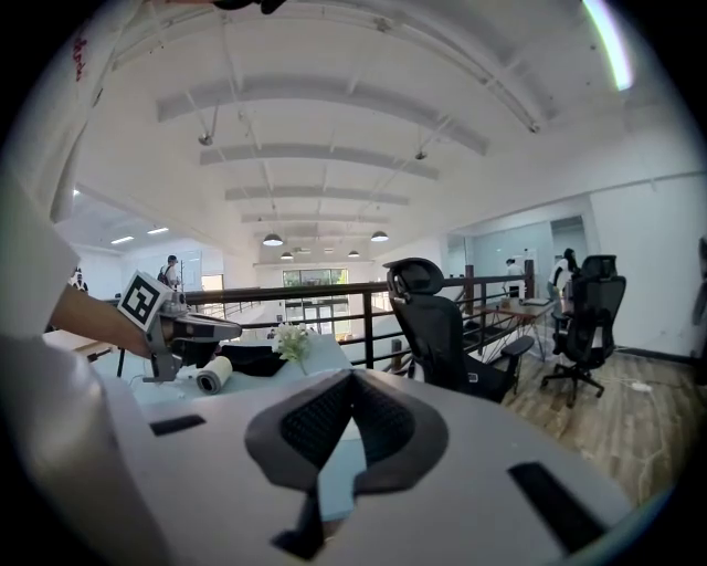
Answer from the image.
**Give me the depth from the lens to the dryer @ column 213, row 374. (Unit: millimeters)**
330 mm

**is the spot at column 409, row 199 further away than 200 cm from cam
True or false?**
true

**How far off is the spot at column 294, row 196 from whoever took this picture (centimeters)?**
407.8 cm

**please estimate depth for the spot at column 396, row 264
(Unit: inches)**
26.0 in

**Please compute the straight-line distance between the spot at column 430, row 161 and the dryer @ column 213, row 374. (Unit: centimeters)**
472.2 cm

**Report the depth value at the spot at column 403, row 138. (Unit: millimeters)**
2547 mm

